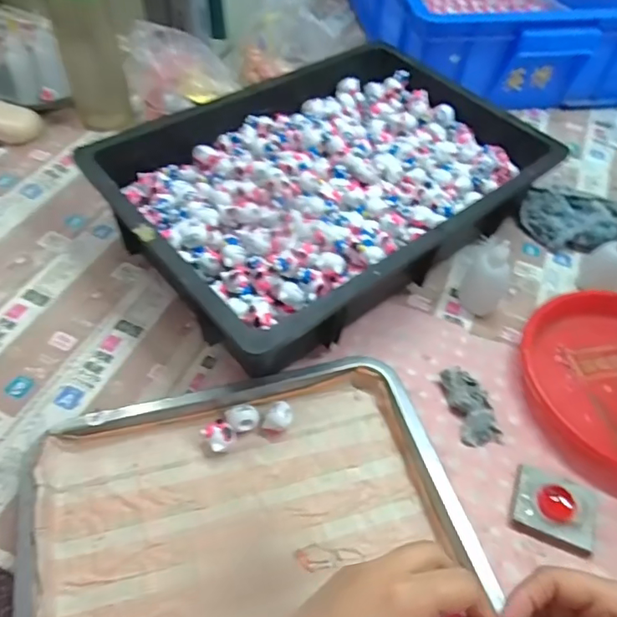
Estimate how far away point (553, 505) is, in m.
0.41
